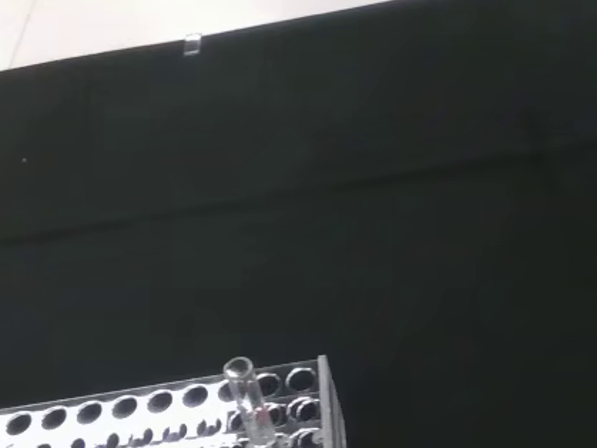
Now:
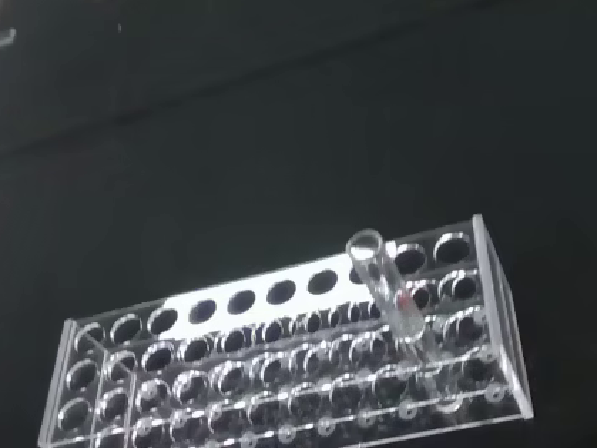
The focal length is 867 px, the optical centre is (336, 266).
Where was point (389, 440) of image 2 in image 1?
out of view
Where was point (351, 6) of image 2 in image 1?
[235, 172]
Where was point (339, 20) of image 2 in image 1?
[224, 182]
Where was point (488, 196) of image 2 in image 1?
[332, 340]
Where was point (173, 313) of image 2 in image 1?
[62, 412]
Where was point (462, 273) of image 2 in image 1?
[307, 399]
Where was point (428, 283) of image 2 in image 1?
[279, 405]
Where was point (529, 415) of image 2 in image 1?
out of view
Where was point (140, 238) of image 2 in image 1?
[27, 347]
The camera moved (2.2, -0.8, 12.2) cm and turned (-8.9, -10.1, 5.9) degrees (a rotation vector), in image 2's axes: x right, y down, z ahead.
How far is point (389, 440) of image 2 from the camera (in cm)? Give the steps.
Same point in image 1: out of view, so can't triangulate
Estimated depth ≈ 46.4 cm
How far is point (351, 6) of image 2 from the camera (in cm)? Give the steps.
Same point in image 1: (235, 172)
Lens distortion: small
Corrected for the turn = (235, 172) rotated by (8.9, 10.1, -5.9) degrees = (371, 36)
Parallax in y = 36 - 6 = 30 px
Pixels from centre = 36 - 266 = -230 px
Depth = (focal length × move down - pixels from centre × move ahead) / parallax = (867 × (-0.8) - (-230) × 12.2) / 30 = (-693.6 - (-2806)) / 30 = 2112.4 / 30 = 70.4 cm
